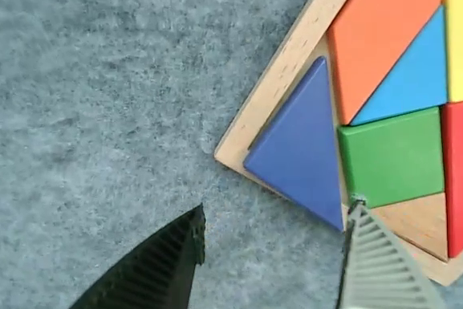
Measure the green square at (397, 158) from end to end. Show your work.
True size ≈ 3.6 cm
Opposite edges: (344, 169), (441, 149)
Apparent size = √((441 - 344)² + (169 - 149)²) = 99 px
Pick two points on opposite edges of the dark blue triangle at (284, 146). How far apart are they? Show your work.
True size ≈ 3.2 cm
Opposite edges: (250, 149), (336, 143)
Apparent size = √((336 - 250)² + (149 - 143)²) = 86 px
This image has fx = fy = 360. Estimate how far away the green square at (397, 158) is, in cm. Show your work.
Distance from the camera = focal length · true size / apparent size = 360 · 3.6 / 99 = 13.1 cm
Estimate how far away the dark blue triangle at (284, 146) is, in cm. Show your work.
Distance from the camera = focal length · true size / apparent size = 360 · 3.2 / 86 = 13.4 cm
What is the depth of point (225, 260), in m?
0.165
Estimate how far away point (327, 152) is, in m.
0.135
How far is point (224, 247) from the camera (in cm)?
16.3
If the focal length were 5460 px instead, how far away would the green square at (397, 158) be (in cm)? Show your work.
Distance from the camera = focal length · true size / apparent size = 5460 · 3.6 / 99 = 198.5 cm
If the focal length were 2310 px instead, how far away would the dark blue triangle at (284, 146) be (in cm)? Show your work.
Distance from the camera = focal length · true size / apparent size = 2310 · 3.2 / 86 = 86.0 cm
